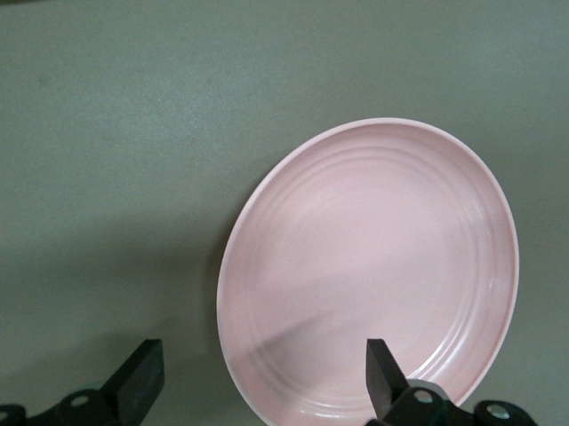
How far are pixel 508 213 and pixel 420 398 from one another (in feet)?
0.546

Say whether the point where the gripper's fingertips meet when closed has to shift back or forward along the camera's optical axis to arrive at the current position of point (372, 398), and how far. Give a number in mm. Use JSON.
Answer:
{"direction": "back", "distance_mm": 28}

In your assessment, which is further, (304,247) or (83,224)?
(304,247)

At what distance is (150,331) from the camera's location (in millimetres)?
186

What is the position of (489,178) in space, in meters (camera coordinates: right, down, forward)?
(0.126, -0.024, 0.213)

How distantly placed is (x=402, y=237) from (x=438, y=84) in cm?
10.5

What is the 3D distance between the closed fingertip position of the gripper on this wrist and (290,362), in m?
0.052

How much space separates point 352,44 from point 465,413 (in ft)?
0.636

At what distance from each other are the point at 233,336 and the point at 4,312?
11.0cm

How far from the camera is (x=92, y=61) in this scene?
167 mm

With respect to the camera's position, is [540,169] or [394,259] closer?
[394,259]

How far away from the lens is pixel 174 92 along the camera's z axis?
0.179m

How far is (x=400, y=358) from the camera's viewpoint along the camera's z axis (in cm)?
23.1

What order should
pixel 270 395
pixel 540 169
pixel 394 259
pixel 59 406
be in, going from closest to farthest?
pixel 59 406 → pixel 270 395 → pixel 394 259 → pixel 540 169

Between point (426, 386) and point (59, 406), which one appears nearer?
point (59, 406)

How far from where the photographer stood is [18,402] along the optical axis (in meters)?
0.170

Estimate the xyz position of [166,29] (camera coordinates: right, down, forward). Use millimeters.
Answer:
(-62, -96, 175)

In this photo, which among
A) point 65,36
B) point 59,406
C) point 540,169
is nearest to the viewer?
point 59,406

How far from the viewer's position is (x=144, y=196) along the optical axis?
17.9cm

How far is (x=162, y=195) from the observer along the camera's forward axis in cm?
18.2

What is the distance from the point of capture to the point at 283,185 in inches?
7.31

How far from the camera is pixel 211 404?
20.0cm

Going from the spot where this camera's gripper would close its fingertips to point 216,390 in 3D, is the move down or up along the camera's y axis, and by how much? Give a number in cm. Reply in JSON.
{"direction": "down", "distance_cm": 3.9}

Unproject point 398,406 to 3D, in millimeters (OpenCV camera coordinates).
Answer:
(33, 55, 100)

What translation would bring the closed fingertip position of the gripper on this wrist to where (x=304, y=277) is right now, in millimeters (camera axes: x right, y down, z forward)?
(21, -26, 42)

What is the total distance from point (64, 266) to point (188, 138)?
3.52 inches

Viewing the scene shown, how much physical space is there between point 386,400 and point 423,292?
131 millimetres
